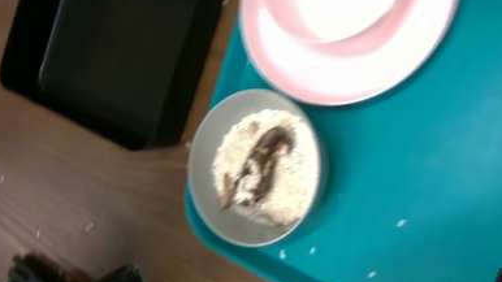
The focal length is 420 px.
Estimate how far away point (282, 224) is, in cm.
34.5
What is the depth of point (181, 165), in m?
0.417
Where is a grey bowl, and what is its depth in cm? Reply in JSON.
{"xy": [234, 228], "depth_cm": 34.0}
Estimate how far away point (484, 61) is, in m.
0.303
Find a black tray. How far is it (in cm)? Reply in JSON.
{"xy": [118, 11], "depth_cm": 47.2}
